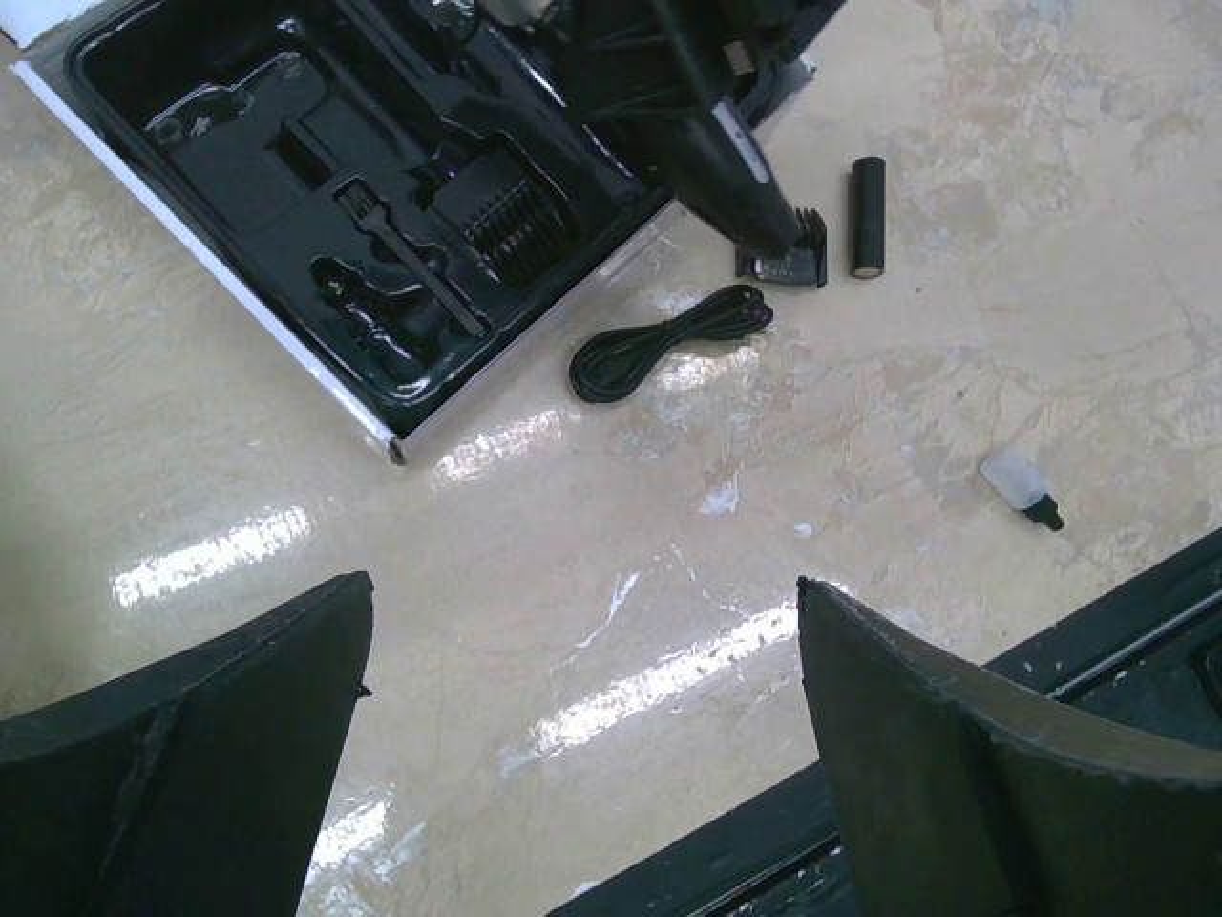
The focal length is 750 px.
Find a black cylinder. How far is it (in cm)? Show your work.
Location: (867, 170)
Edges: (868, 157), (868, 277)
Apparent size = 277 - 157 = 120 px
True size ≈ 6.9 cm
Depth = focal length · true size / apparent size = 750 · 6.9 / 120 = 43.1 cm
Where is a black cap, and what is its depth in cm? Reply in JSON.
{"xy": [1045, 511], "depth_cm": 40.6}
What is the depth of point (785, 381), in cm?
40.0
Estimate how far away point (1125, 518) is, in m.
0.43
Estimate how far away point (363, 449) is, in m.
0.35
